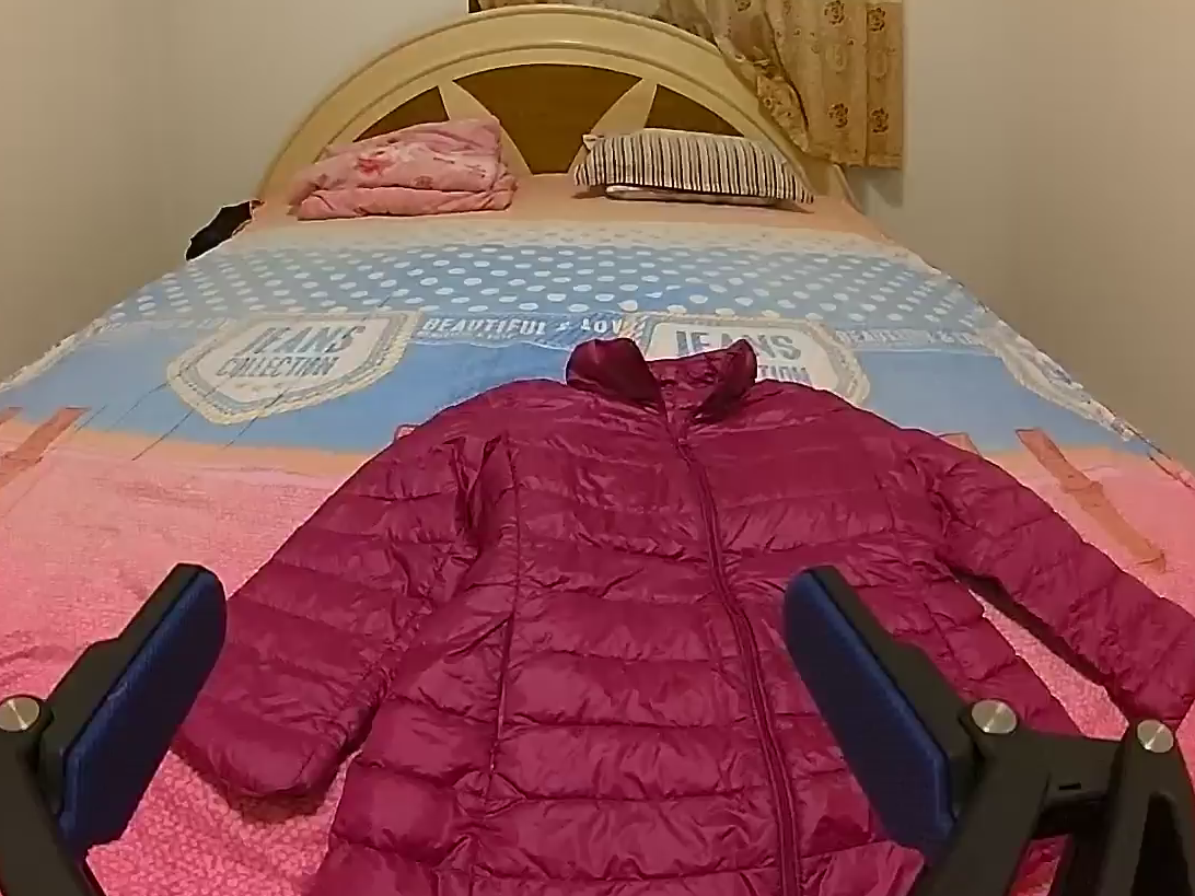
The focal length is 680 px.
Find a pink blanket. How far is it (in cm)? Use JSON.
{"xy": [442, 166], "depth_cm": 155.8}
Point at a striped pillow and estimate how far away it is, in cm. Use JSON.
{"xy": [649, 162], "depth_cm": 160.9}
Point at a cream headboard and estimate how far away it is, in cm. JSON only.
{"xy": [558, 73], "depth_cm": 178.4}
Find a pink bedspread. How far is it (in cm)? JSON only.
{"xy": [71, 537], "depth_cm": 48.1}
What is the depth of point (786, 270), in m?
1.11
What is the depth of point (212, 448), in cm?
62.4
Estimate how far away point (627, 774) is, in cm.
28.9
